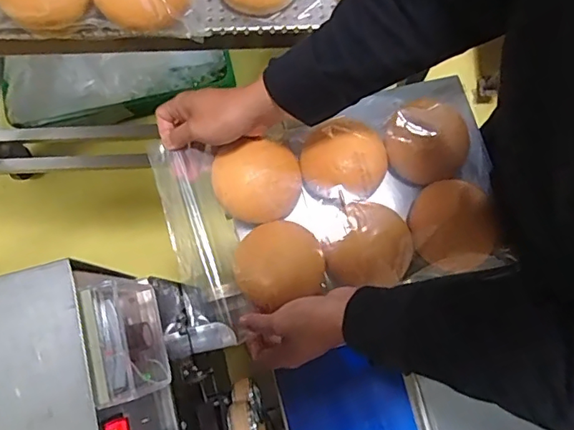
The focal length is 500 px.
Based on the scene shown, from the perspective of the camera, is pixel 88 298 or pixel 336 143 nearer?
pixel 88 298

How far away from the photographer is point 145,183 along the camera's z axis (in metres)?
1.453

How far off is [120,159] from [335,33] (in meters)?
0.965

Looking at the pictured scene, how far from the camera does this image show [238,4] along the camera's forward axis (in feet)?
1.822

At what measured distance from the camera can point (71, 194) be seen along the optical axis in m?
1.414

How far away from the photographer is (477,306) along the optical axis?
41.0cm

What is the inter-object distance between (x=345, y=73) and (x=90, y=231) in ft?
3.771

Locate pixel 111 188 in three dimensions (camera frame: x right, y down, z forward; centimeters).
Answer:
(-49.5, -7.5, 144.2)

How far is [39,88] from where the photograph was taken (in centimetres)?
133.4

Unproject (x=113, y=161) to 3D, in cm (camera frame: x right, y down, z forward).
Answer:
(-43.7, -13.5, 129.1)

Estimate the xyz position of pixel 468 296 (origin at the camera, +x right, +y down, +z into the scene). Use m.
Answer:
(0.154, 0.070, 0.418)

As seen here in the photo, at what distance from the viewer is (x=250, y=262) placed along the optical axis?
522 mm

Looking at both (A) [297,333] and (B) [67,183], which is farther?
(B) [67,183]

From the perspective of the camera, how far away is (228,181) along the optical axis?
53.2 cm

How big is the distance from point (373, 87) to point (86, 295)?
303 mm

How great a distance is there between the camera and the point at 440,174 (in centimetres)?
56.5

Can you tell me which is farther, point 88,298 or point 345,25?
point 345,25

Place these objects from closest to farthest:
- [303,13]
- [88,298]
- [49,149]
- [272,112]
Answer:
1. [88,298]
2. [272,112]
3. [303,13]
4. [49,149]

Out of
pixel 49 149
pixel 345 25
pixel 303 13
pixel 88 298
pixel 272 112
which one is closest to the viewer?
pixel 88 298

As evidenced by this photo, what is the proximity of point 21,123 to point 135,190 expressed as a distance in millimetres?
330

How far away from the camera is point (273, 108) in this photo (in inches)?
19.58

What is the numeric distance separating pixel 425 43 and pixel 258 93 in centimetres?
16.1

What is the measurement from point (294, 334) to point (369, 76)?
24.4 cm
